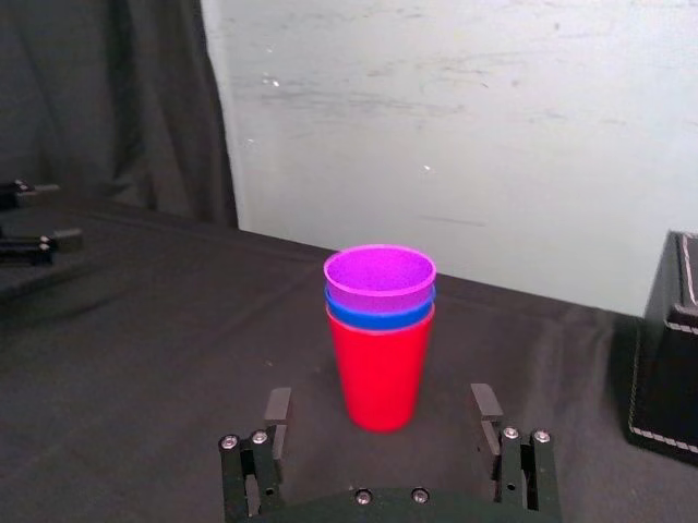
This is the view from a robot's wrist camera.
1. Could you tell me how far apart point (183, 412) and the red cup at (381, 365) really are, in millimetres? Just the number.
148
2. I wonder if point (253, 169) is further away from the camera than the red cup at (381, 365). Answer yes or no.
Yes.
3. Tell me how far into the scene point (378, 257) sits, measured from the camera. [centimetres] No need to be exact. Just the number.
27
